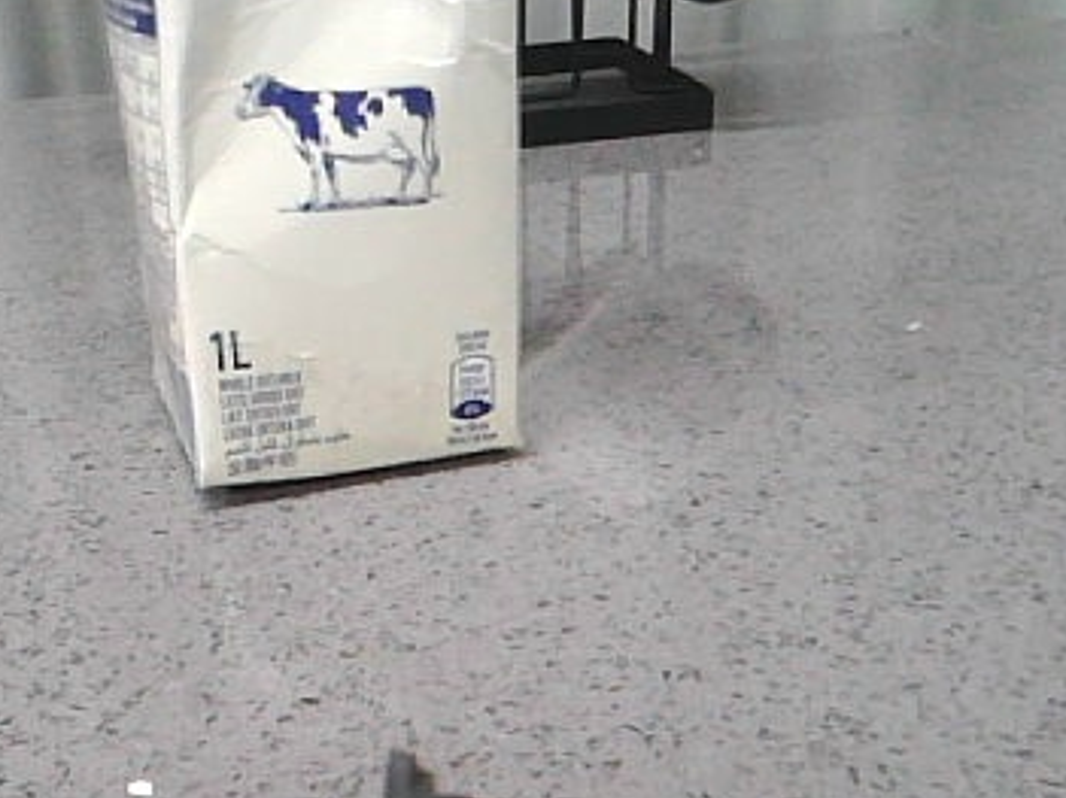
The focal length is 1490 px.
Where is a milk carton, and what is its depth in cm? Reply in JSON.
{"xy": [311, 43], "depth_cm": 28.1}
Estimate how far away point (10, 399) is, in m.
0.387
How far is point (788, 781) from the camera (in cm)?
22.7
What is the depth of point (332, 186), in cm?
29.4
